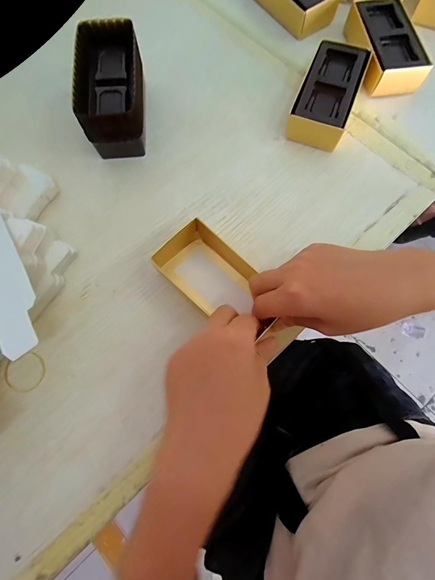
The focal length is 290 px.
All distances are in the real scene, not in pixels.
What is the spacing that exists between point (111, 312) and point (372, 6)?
450 millimetres

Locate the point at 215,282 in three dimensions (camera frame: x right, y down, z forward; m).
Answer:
(-0.002, -0.007, 0.278)

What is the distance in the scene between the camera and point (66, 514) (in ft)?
0.76

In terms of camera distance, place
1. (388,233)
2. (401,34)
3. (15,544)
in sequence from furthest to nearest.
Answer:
1. (401,34)
2. (388,233)
3. (15,544)

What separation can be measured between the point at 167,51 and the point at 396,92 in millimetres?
276

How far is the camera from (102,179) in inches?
12.14

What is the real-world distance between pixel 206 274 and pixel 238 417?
0.456 feet

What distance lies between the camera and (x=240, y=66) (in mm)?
351

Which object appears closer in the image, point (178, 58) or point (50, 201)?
point (50, 201)

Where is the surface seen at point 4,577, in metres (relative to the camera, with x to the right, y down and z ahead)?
(-0.157, 0.212, 0.217)

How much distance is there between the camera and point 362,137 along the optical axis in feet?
1.06

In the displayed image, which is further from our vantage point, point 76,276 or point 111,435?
point 76,276

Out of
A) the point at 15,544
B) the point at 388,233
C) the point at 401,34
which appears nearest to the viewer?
the point at 15,544

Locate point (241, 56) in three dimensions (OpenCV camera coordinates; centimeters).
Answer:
(2.9, -28.1, 35.4)

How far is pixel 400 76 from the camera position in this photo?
309 millimetres

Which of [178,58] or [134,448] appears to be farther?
[178,58]

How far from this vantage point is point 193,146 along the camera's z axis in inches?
12.76

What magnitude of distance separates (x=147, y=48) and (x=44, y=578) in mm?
541

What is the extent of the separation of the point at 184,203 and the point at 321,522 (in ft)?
1.09

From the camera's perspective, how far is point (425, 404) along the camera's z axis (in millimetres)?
918

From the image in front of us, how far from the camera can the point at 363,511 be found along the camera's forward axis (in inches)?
9.61

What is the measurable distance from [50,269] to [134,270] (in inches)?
2.92

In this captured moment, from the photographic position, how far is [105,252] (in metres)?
0.29
